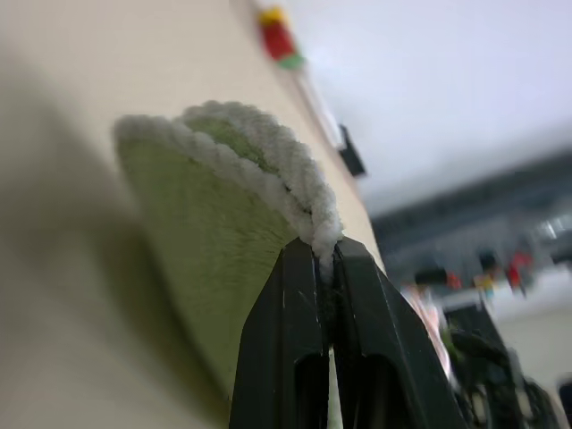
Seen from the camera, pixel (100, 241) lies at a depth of 13.0 cm.
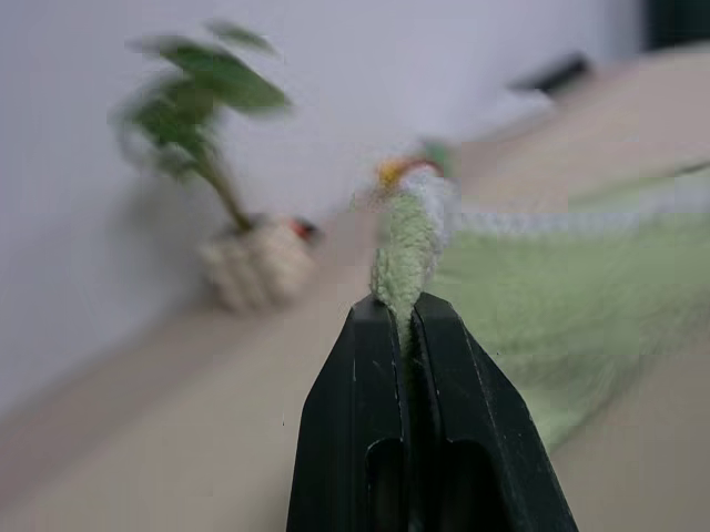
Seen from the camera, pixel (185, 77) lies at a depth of 38.5 cm.
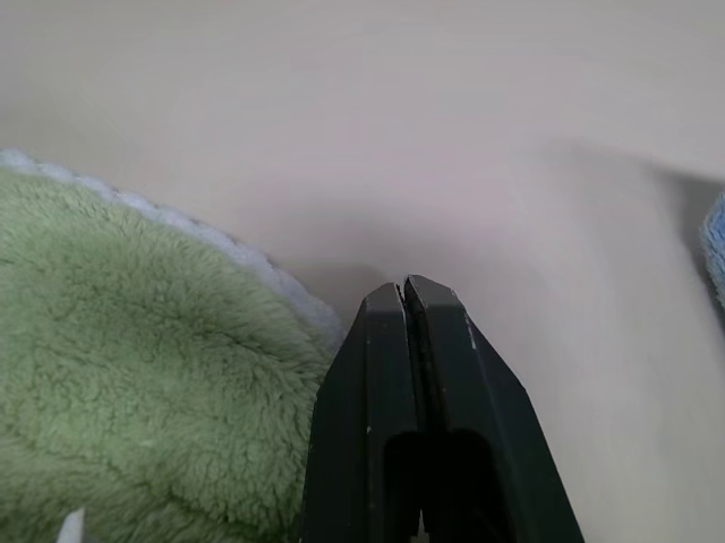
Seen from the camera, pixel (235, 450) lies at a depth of 7.5 cm.
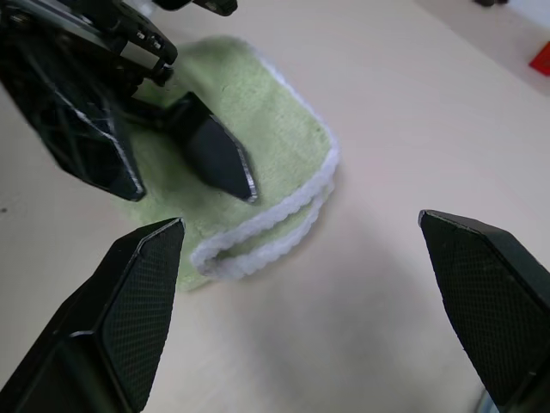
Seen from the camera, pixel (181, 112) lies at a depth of 18.4 cm.
